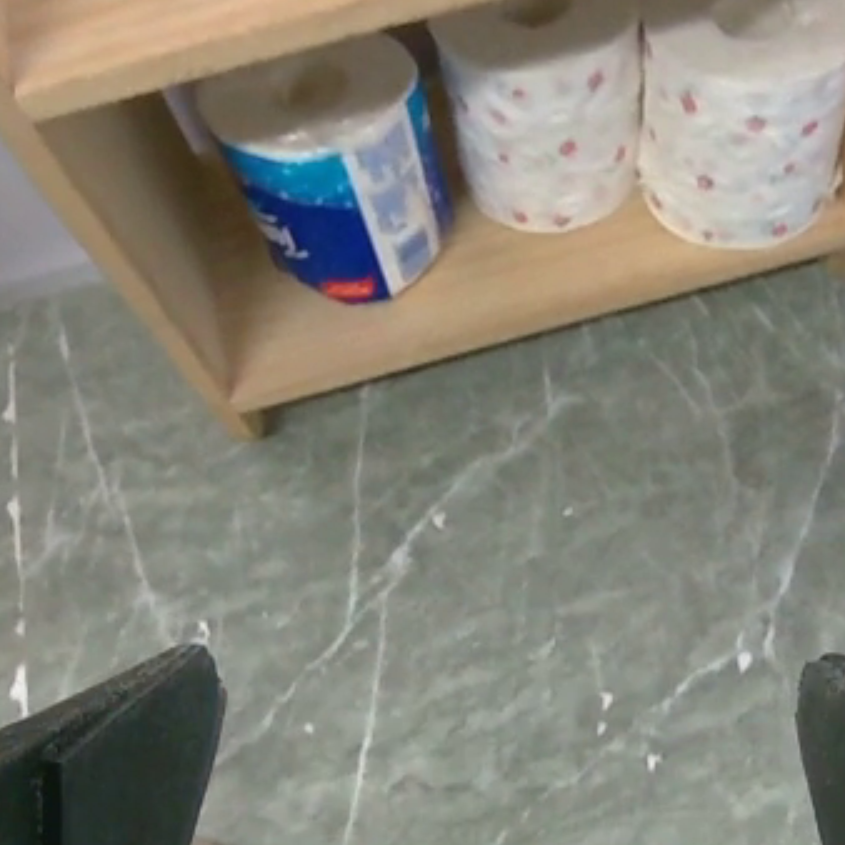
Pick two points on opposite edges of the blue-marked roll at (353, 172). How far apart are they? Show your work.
Real span ≈ 9.9 cm
Endpoints: (249, 201), (432, 151)
Span in pixels = √((432 − 249)² + (201 − 151)²) = 190 px
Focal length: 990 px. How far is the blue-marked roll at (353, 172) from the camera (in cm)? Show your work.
Distance from the camera = focal length × real span / span in pixels = 990 × 9.9 / 190 = 51.6 cm
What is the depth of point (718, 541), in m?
0.564
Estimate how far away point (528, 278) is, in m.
0.567
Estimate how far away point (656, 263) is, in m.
0.563
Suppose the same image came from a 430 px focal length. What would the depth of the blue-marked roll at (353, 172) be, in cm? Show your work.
Distance from the camera = focal length × real span / span in pixels = 430 × 9.9 / 190 = 22.4 cm
